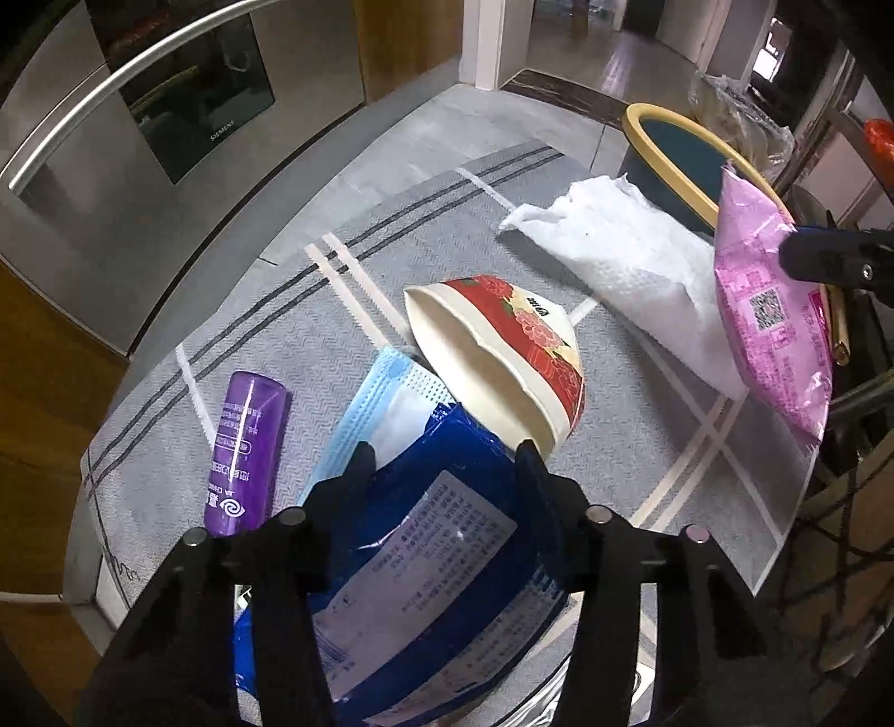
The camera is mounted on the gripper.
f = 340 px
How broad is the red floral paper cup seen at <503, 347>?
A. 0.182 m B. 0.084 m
B

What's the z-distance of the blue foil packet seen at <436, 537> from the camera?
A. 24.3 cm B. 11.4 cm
B

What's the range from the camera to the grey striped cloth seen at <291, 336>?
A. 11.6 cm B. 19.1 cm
B

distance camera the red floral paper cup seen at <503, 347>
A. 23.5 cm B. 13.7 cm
B

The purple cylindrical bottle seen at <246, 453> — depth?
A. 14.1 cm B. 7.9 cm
A

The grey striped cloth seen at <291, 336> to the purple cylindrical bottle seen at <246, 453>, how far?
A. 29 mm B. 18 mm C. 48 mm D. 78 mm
D

